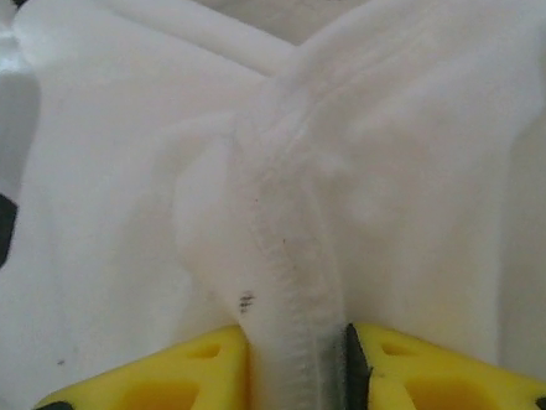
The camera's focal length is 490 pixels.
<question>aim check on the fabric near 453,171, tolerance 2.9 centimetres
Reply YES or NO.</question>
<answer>NO</answer>
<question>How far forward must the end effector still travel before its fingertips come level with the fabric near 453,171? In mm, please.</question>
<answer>approximately 23 millimetres</answer>
